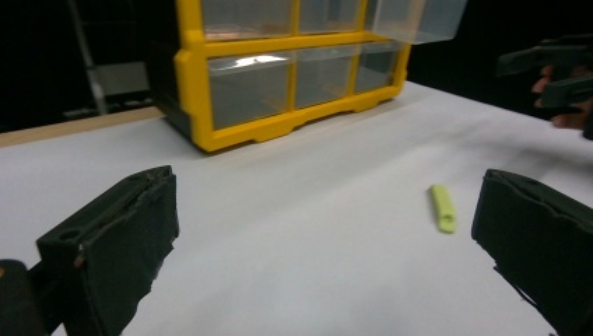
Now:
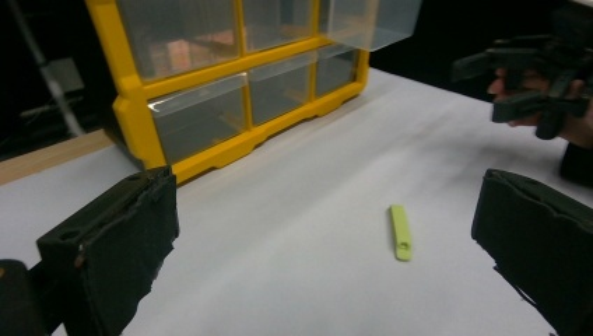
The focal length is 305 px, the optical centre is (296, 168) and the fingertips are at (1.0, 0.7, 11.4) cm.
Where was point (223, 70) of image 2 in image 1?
[275, 44]
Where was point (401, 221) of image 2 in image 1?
[444, 197]
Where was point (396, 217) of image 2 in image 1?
[439, 194]
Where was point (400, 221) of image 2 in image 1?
[443, 198]
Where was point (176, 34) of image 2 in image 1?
[237, 9]
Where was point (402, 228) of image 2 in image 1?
[445, 203]
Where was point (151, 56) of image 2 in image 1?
[215, 20]
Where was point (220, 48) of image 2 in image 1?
[272, 30]
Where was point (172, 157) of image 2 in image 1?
[217, 122]
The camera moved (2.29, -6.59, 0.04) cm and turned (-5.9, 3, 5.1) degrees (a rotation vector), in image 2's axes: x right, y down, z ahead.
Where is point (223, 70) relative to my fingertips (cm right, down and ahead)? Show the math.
Match in image 1: (275, 44)
Lens distortion: small
Without the rotation = (275, 44) rotated by (5.9, -3, -5.1) degrees = (244, 8)
Parallax in y = 8 - 70 = -62 px
Pixels from centre = 8 - 168 = -160 px
Depth = (focal length * move down - pixels from centre * move ahead) / parallax = (305 * (-6.59) - (-160) * 0.04) / (-62) = (-2009.95 - (-6.4)) / (-62) = -2003.55 / (-62) = 32.3 cm
Right of the camera = (x - centre x) * depth / focal length = (223 - 296) * 32.3 / 305 = -7.7 cm
Down from the camera = (y - centre y) * depth / focal length = (70 - 168) * 32.3 / 305 = -10.4 cm
From the fingertips = (right, down, depth) - fingertips = (-7.7, -10.4, 32.3) - (1.0, 0.7, 11.4) = (-8.7, -11.1, 20.9) cm
Would the fingertips close on that exact spot? no
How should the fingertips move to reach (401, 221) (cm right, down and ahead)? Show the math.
Match in image 1: (444, 197)
Lens distortion: small
Without the rotation = (444, 197) rotated by (5.9, -3, -5.1) degrees = (425, 153)
Parallax in y = 153 - 221 = -68 px
Pixels from centre = 153 - 168 = -15 px
Depth = (focal length * move down - pixels from centre * move ahead) / parallax = (305 * (-6.59) - (-15) * 0.04) / (-68) = (-2009.95 - (-0.6)) / (-68) = -2009.35 / (-68) = 29.5 cm
Right of the camera = (x - centre x) * depth / focal length = (401 - 296) * 29.5 / 305 = 10.2 cm
Down from the camera = (y - centre y) * depth / focal length = (221 - 168) * 29.5 / 305 = 5.1 cm
From the fingertips = (right, down, depth) - fingertips = (10.2, 5.1, 29.5) - (1.0, 0.7, 11.4) = (9.2, 4.4, 18.1) cm
Would the fingertips close on that exact spot? no
